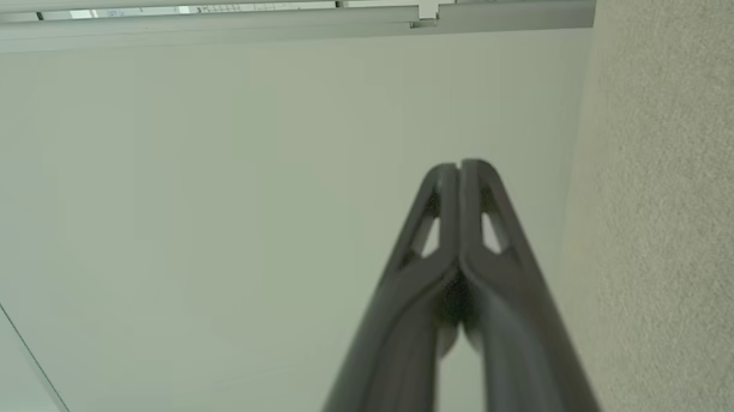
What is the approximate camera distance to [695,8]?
24.6 centimetres

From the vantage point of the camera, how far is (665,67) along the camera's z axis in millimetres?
282

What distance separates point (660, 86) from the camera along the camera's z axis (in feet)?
0.950

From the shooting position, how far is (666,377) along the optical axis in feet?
1.028

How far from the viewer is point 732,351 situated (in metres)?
0.240

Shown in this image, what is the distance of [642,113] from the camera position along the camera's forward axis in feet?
1.048
